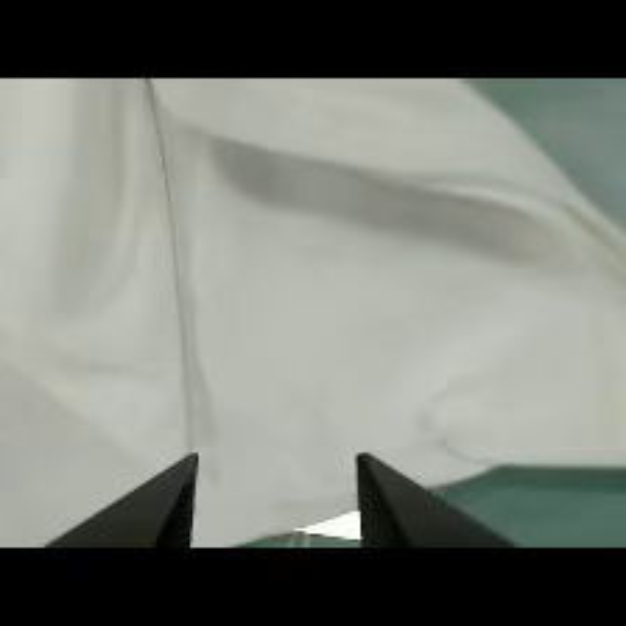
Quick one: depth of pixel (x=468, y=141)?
19.5 cm
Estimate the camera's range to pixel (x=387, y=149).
21.1 cm
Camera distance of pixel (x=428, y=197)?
20.8 cm
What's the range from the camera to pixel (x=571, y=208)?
18.5 cm
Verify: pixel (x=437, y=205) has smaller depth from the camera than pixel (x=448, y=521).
nope
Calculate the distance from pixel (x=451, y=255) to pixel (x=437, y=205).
1.7 cm
